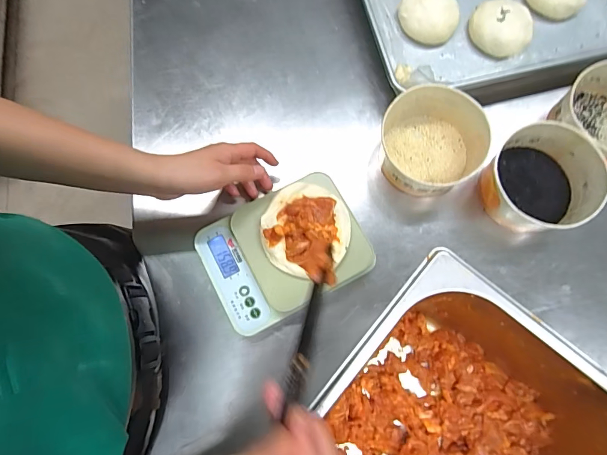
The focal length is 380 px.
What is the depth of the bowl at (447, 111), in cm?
49.0
